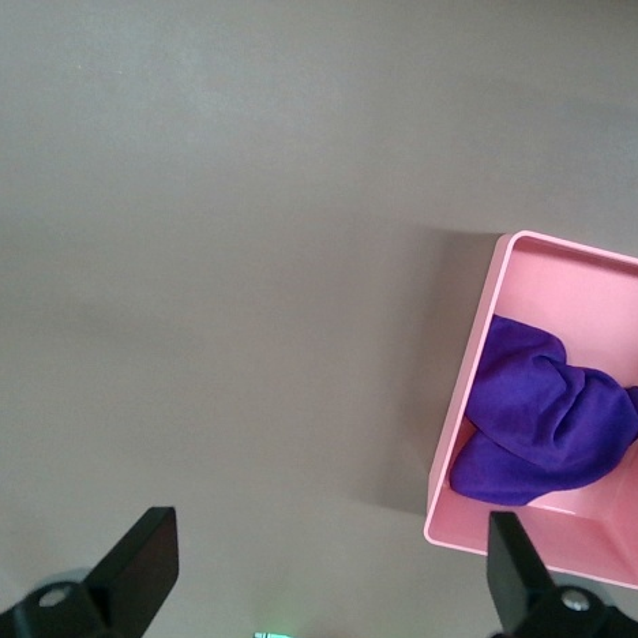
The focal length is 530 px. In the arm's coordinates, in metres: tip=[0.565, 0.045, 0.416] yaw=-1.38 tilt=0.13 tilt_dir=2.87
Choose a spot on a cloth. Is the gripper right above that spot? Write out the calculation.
Cloth: pixel (555, 423)
Going straight down, the gripper lands at: (381, 294)
Offset right in the image: about 0.185 m
Offset up in the image: about -0.134 m
Image right, in the arm's axes = (cos(yaw), sin(yaw)) = (cos(-1.38), sin(-1.38)) = (0.190, -0.982)
Image up, in the arm's axes = (-sin(yaw), cos(yaw)) = (0.982, 0.190)
Move = offset right * image right + offset up * image up = 0.185 * (0.190, -0.982) + (-0.134) * (0.982, 0.190) = (-0.096, -0.207) m
Target = tip + move = (0.565, 0.045) + (-0.096, -0.207) = (0.469, -0.162) m
Length of the move = sqrt((-0.096)^2 + (-0.207)^2) = 0.228 m
Lined up (within 0.02 m)? 0.228 >= 0.02, so no
